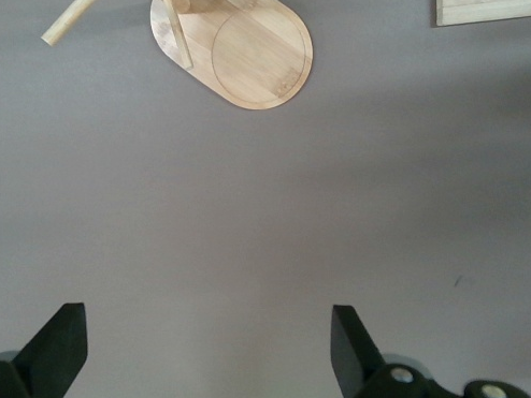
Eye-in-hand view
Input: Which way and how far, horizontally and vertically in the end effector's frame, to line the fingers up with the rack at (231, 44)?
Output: Right by 0.6 cm / up by 19.2 cm.
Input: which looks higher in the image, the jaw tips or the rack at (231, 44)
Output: The rack at (231, 44).
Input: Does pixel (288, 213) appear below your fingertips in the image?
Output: No.
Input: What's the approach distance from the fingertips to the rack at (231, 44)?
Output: 38.4 cm.
